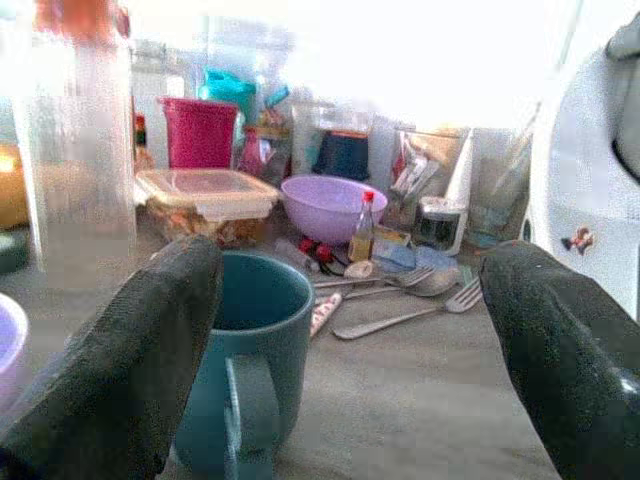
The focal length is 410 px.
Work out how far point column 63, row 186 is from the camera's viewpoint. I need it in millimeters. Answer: 313
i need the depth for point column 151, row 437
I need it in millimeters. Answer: 65
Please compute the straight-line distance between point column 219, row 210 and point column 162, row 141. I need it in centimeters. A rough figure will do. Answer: 27
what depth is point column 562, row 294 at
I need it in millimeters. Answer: 69
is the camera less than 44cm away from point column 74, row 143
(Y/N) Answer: Y.
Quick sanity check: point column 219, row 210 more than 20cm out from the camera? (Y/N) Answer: Y.
